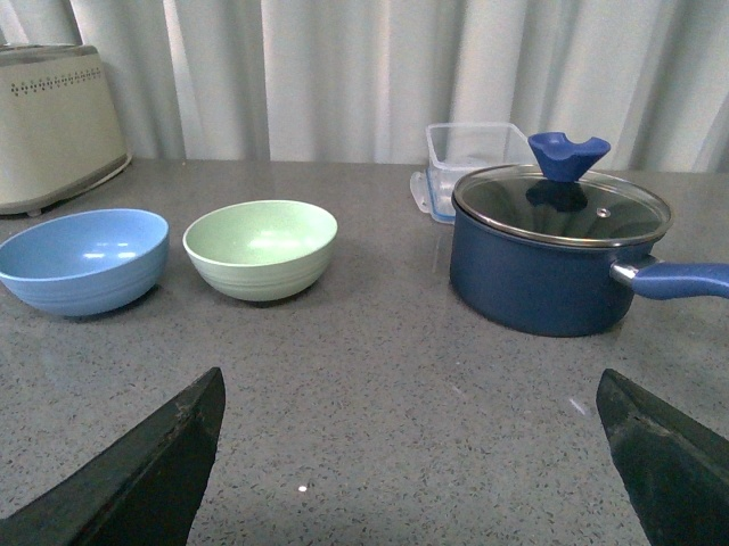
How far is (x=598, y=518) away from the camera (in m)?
0.225

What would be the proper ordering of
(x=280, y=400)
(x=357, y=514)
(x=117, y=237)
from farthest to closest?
(x=117, y=237) → (x=280, y=400) → (x=357, y=514)

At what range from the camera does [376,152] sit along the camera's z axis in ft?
2.466

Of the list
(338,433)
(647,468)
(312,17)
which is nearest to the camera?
(647,468)

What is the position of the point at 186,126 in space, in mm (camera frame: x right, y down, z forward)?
(-294, -251, 743)

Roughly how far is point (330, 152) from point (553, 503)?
0.644 metres

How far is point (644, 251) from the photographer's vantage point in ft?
1.037

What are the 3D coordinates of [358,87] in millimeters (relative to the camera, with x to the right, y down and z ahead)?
(-10, -298, 702)

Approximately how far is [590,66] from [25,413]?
0.761 meters

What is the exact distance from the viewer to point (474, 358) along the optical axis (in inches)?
13.00

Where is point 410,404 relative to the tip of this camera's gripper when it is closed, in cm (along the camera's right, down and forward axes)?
(2.2, 5.9, 19.2)

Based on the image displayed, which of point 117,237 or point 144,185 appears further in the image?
point 144,185

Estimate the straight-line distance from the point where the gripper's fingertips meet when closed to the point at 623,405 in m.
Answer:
0.045

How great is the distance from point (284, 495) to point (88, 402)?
0.154 meters

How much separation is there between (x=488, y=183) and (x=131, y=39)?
2.016 ft

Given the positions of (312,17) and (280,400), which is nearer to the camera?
(280,400)

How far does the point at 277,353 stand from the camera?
1.105 ft

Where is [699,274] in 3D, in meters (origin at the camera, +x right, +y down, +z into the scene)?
(0.198, -0.002, 0.265)

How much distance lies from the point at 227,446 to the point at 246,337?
104mm

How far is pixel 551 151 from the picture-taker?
0.344 metres

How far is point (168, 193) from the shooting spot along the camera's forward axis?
2.091ft

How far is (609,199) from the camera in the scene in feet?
1.154

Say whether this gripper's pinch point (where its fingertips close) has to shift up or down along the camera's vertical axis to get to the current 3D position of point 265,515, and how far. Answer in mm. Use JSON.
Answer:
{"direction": "down", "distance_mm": 98}

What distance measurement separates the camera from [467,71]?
66.5cm

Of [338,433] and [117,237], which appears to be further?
[117,237]

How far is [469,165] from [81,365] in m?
0.587

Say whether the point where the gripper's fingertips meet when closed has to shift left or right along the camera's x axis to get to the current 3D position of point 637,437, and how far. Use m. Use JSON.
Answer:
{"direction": "right", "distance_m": 0.044}
